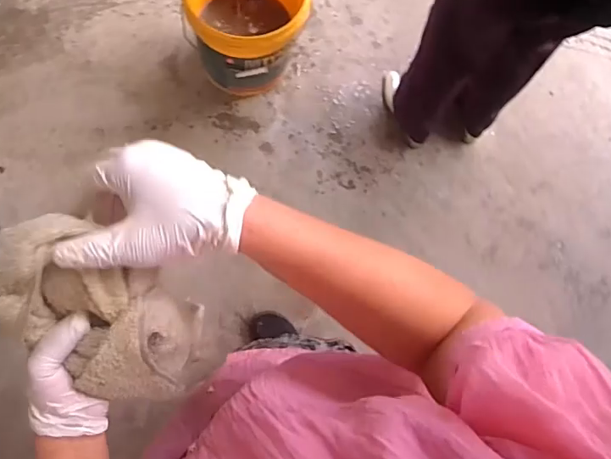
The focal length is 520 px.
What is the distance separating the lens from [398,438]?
0.263m

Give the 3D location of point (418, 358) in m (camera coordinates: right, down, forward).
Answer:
(0.082, 0.091, 0.356)

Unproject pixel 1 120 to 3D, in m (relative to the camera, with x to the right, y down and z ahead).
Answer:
(-0.892, -0.307, 1.327)

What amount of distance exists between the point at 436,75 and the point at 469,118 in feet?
0.853

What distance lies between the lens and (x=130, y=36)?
142.1cm

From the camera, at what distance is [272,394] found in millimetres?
394

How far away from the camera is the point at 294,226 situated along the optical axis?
33.7 cm

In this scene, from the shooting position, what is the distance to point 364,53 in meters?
1.555

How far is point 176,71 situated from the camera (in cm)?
142.4

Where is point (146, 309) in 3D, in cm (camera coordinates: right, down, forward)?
(-10.7, 5.7, 34.6)

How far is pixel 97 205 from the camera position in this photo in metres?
0.386

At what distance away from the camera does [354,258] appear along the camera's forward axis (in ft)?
1.126

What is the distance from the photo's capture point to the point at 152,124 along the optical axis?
4.517ft
